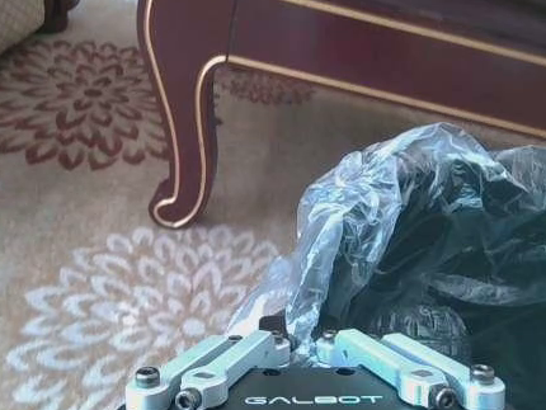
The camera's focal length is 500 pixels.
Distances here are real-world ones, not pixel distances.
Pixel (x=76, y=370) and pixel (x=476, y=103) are 60.3 centimetres apart.
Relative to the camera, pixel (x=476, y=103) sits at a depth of 64.8 centimetres.
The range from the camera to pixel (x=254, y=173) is 99.9 centimetres.
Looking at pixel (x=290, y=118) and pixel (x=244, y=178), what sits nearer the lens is pixel (x=244, y=178).
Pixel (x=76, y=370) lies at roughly 60.0 centimetres from the camera.
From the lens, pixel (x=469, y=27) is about 58.9 centimetres away.
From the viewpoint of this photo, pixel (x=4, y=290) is 66.7 centimetres away.
